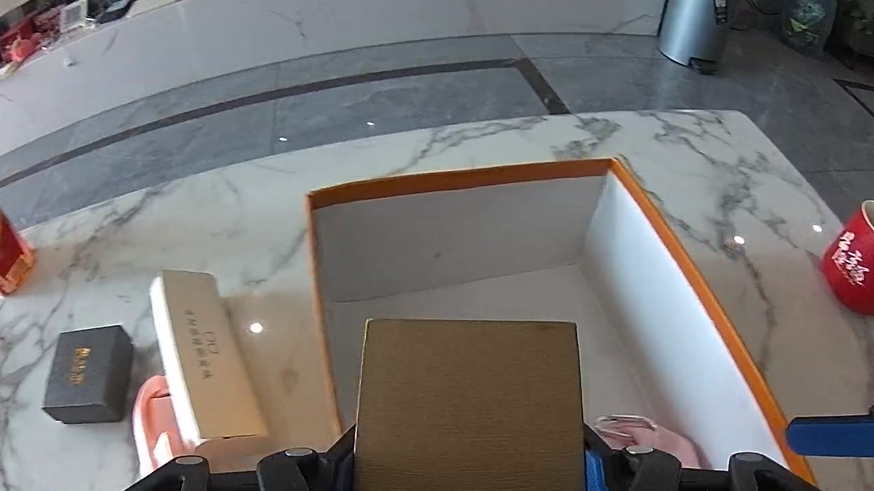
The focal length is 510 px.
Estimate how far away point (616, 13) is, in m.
1.58
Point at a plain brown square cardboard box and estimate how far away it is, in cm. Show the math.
Location: (468, 447)
Edges: (357, 428), (582, 431)
Size in pixels = sqrt((582 - 357)**2 + (431 - 428)**2) = 225 px
Actual size ~ 5.4 cm
Depth = focal length * actual size / size in pixels = 510 * 5.4 / 225 = 12.2 cm
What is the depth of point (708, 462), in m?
0.29
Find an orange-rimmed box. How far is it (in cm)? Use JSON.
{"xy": [536, 240], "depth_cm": 38.4}
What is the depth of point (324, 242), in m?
0.32
